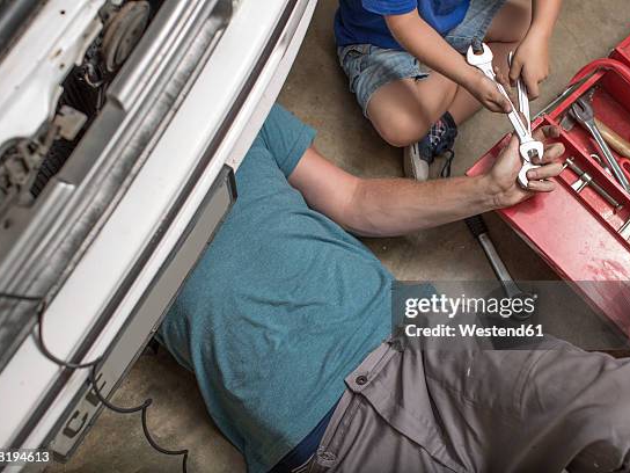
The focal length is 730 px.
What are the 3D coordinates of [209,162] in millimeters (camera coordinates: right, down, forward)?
(-134, -93, 919)

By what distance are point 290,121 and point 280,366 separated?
1.47ft

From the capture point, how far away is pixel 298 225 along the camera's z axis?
124cm

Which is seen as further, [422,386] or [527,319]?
[527,319]

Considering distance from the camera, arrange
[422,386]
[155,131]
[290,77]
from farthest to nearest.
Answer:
[290,77], [422,386], [155,131]

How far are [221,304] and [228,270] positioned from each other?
55 millimetres

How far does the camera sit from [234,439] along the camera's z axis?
134 cm

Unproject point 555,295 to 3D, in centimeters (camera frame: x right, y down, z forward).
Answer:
(54, 13, 162)

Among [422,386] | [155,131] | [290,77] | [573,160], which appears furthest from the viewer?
[290,77]

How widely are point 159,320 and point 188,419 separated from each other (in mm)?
563

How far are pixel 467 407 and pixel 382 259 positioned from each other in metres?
0.58

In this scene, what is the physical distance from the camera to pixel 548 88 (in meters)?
1.77

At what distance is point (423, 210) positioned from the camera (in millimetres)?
1399

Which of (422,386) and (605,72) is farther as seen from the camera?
(605,72)

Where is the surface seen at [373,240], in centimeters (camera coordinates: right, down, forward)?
(13, 1, 164)

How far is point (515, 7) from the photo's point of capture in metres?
1.58

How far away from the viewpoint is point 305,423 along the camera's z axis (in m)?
1.19

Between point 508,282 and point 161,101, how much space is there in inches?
38.8

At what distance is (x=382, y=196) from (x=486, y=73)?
0.30 m

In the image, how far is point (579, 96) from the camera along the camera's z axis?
1.48 metres

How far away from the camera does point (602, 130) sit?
4.90 feet

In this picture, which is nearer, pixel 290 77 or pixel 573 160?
pixel 573 160

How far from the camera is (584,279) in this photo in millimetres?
1396
